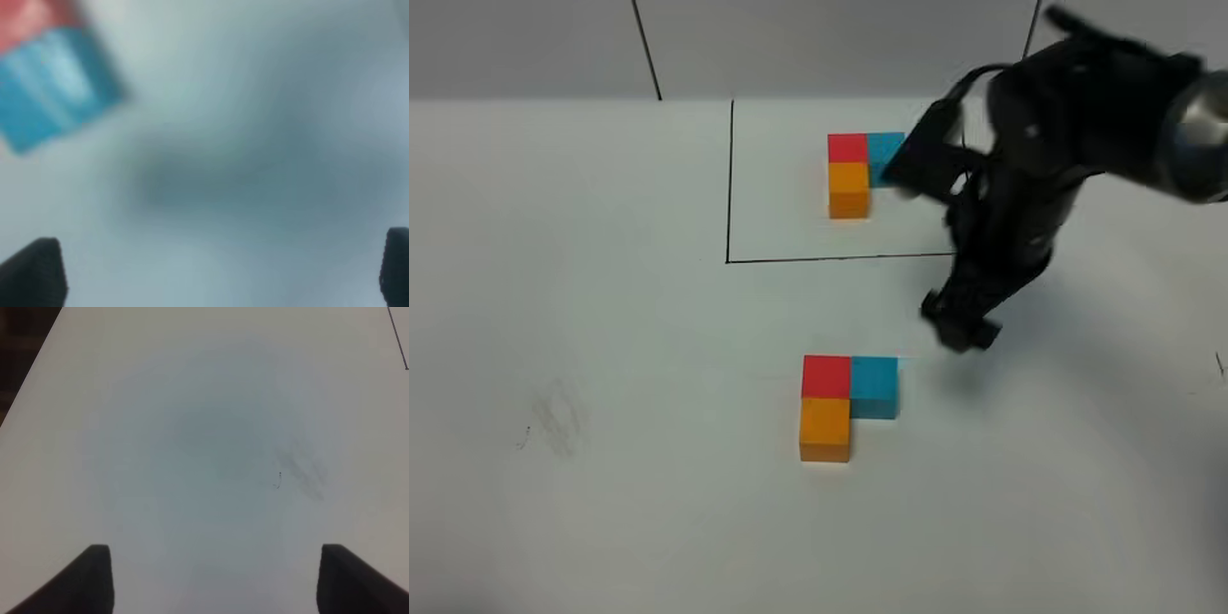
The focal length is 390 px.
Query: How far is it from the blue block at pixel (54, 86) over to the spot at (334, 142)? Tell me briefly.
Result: My estimate is 13.9 cm.
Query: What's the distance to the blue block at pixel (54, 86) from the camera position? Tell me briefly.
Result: The blue block at pixel (54, 86) sits about 17.9 cm away.
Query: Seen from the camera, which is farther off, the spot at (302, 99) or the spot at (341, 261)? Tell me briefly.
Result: the spot at (341, 261)
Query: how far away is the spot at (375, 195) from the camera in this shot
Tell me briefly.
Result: Approximately 21.4 cm.
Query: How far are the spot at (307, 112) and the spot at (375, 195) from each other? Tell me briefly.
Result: It's about 6.3 cm.
